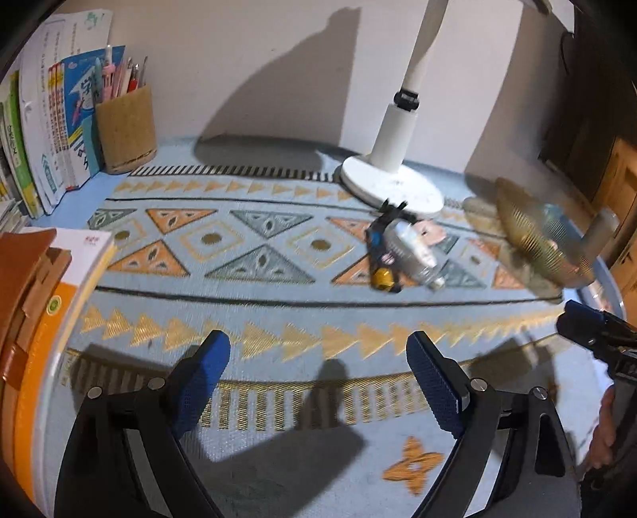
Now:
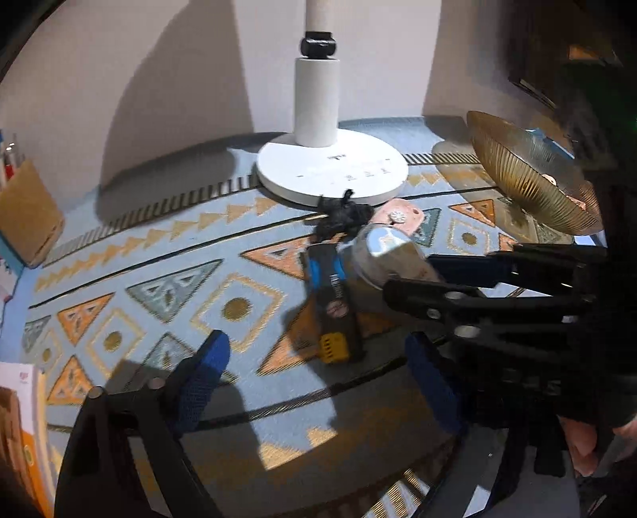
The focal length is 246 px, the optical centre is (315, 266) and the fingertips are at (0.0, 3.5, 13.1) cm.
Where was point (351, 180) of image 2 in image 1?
[406, 197]
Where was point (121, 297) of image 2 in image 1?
[224, 214]
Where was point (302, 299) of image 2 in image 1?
[364, 253]
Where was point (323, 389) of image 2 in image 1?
[370, 302]
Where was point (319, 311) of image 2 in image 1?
[377, 258]
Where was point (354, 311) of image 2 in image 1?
[396, 266]
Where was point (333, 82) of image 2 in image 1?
[409, 129]
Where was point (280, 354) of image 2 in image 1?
[346, 276]
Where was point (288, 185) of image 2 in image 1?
[364, 187]
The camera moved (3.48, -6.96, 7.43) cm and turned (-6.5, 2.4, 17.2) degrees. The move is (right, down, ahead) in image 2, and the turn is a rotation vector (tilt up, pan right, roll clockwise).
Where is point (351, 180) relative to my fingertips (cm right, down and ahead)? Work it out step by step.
Match in image 1: (406, 197)
Lens distortion: too large to triangulate
Depth ≈ 20.4 cm
Right of the camera ≈ 3.1 cm
Down from the camera ≈ -7.5 cm
Offset = (right, down, depth) − fingertips = (3.1, -7.5, 20.4) − (0.0, 3.5, 13.1) = (3.1, -11.0, 7.3) cm
Between the fingers? no
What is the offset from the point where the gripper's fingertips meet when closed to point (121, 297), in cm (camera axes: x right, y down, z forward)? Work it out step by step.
Match in image 1: (224, 214)
Lens distortion: too large to triangulate
Depth ≈ 14.4 cm
Right of the camera ≈ -15.0 cm
Down from the camera ≈ 2.4 cm
Offset = (right, down, depth) − fingertips = (-15.0, 2.4, 14.4) − (0.0, 3.5, 13.1) = (-15.0, -1.1, 1.3) cm
Between the fingers? no
